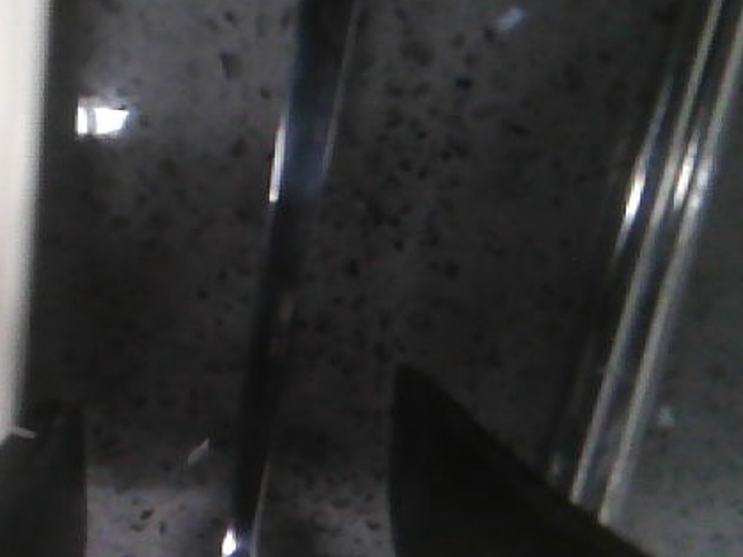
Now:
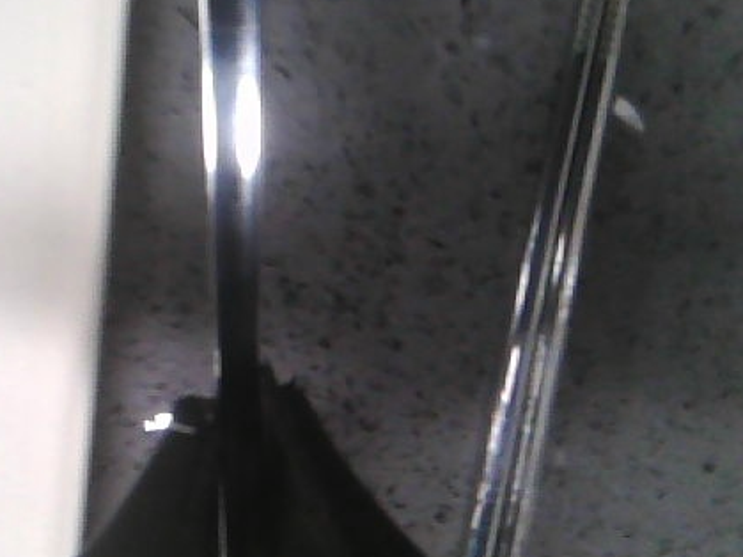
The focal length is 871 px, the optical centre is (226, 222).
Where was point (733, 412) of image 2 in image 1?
out of view
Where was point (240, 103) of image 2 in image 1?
moved
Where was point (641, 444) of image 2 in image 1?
out of view
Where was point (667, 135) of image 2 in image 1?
out of view
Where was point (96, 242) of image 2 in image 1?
[32, 131]
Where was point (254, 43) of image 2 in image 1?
moved
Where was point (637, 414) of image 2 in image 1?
out of view
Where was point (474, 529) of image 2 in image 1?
hidden
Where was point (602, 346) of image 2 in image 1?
[738, 270]
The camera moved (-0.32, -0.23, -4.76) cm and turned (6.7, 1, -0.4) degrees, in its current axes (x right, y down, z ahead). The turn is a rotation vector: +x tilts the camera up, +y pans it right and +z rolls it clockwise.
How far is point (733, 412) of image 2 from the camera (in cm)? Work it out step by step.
Same point in image 1: out of view, so can't triangulate
Estimated depth ≈ 17.5 cm
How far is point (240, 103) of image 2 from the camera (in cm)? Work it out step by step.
Same point in image 1: it moved, so can't triangulate
Estimated depth ≈ 9.0 cm
